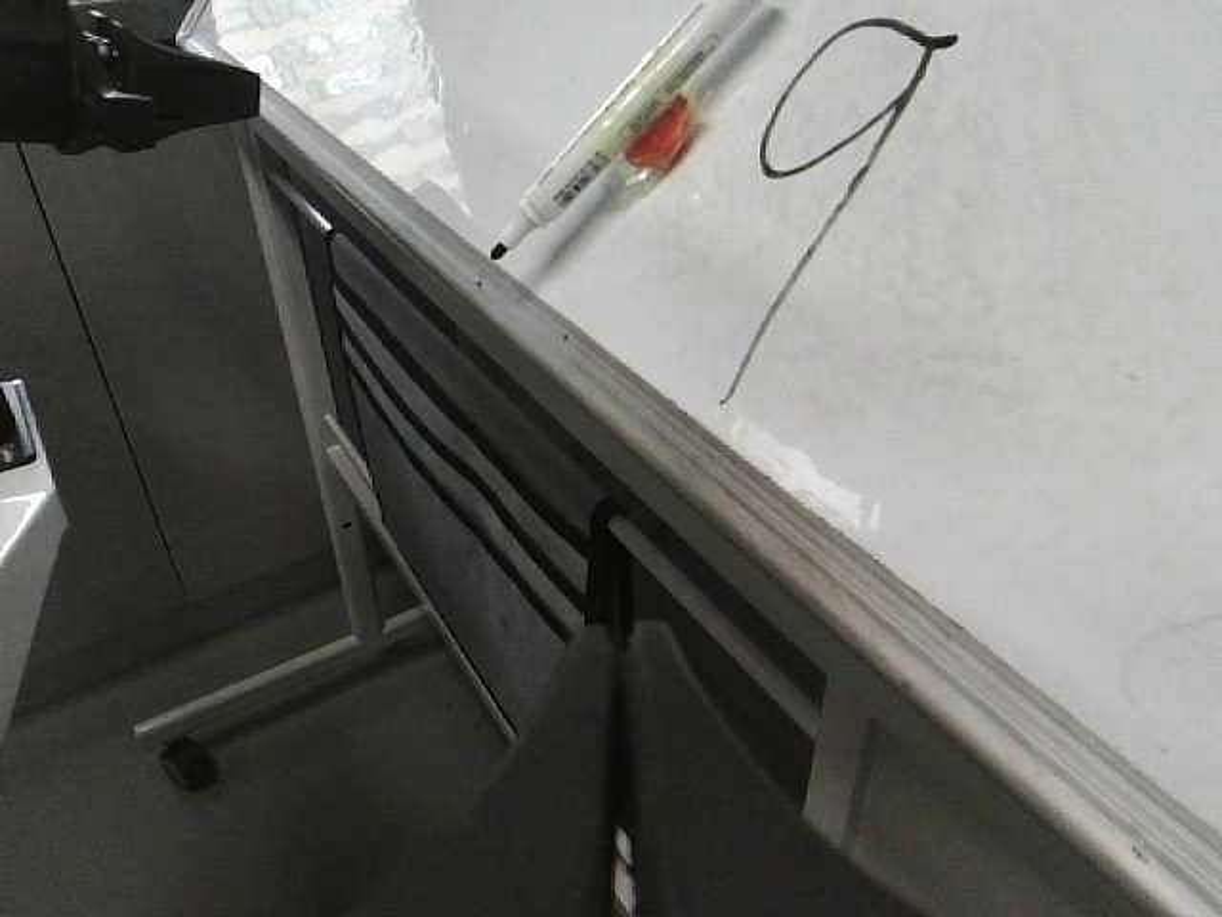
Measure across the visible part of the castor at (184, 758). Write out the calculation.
True span: about 7.8 cm
Edge pixels: (172, 740), (205, 789)
Apparent span = sqrt((205 - 172)^2 + (789 - 740)^2) = 59 px
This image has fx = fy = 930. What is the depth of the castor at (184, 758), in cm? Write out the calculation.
Distance from the camera = focal length * true span / apparent span = 930 * 7.8 / 59 = 122.9 cm
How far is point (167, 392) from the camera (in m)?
1.098
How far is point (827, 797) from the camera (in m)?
0.345
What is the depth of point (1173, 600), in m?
0.196
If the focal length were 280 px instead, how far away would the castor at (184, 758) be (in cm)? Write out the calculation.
Distance from the camera = focal length * true span / apparent span = 280 * 7.8 / 59 = 37.0 cm
